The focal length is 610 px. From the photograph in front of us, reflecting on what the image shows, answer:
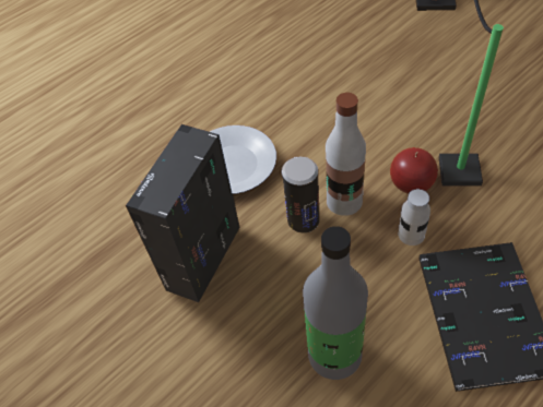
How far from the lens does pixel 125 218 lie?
103.0cm

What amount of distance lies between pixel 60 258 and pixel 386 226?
0.526m

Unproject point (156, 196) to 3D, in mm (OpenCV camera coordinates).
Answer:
(-142, -8, 765)

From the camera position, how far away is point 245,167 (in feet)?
3.508

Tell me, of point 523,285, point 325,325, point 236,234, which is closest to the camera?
point 325,325

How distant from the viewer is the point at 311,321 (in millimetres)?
716

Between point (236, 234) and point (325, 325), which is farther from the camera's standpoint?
point (236, 234)

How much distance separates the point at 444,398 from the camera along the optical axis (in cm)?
80.5

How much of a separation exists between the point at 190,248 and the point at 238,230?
0.553 feet

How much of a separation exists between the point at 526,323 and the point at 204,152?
1.670 ft

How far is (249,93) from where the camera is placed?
118.5 cm

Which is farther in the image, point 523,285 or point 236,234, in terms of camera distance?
point 236,234

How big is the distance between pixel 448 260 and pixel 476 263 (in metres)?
0.042

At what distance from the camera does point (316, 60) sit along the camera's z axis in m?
1.226

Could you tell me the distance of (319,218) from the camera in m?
0.983

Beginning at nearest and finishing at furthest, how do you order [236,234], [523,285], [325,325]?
1. [325,325]
2. [523,285]
3. [236,234]

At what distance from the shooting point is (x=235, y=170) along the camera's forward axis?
1.067 meters

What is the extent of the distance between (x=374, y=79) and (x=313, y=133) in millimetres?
183

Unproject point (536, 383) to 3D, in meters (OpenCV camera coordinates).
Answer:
(0.360, 0.245, 0.805)

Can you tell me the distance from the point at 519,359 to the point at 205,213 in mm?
477

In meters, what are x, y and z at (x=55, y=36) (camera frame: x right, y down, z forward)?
(-0.461, -0.356, 1.334)

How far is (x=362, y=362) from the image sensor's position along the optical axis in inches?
33.26
